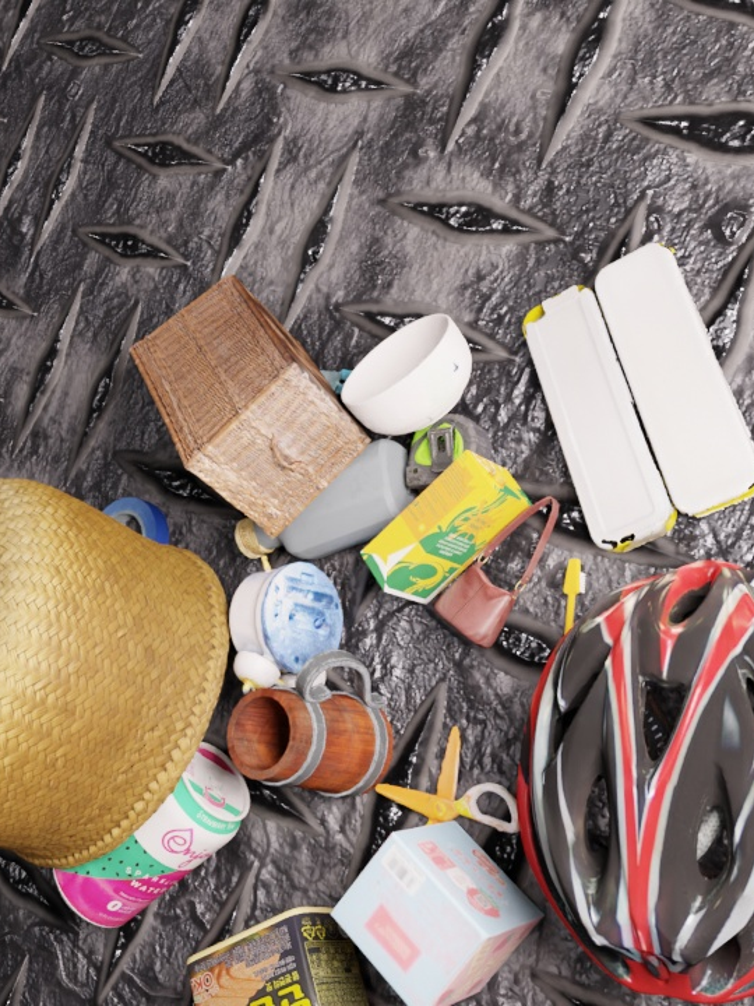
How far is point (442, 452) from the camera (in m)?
0.97
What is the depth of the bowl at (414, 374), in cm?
99.9
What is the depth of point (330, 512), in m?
1.02
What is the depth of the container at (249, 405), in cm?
104.3
